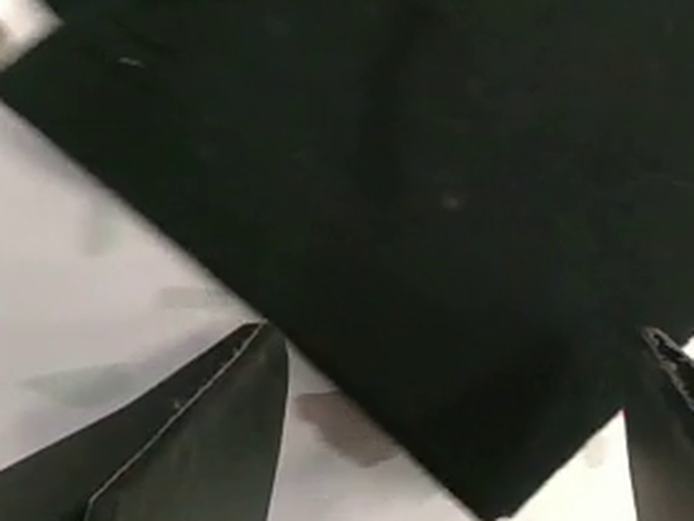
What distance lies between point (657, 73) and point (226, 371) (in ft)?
0.307

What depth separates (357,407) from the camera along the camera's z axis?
6.79 inches

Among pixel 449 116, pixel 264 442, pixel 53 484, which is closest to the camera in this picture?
pixel 53 484

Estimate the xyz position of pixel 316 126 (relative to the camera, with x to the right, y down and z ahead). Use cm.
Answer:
(-0.4, -2.1, 15.7)

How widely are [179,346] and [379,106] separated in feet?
0.164

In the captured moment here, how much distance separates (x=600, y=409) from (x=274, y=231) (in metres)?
0.072

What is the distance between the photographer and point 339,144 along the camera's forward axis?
0.521 ft

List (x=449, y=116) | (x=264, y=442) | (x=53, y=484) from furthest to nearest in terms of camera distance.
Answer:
(x=449, y=116) → (x=264, y=442) → (x=53, y=484)

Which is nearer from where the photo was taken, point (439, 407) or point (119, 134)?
point (119, 134)

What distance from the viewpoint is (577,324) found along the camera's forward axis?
17.7 centimetres

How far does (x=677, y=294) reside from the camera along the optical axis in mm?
180

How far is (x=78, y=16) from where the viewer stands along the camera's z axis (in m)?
0.146

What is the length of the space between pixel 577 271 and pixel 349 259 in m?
0.042

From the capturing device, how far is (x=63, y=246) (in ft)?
0.508

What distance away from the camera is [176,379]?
12.3 cm

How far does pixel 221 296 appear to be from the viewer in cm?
16.2

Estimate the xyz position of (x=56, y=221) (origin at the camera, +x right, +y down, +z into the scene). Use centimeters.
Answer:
(-4.3, -0.6, 15.4)

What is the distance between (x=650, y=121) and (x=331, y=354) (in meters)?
0.069

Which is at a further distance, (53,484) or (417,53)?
(417,53)

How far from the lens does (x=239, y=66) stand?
0.499 feet

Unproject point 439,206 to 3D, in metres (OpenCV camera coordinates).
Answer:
(0.016, -0.009, 0.165)

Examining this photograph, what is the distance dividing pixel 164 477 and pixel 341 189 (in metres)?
0.071
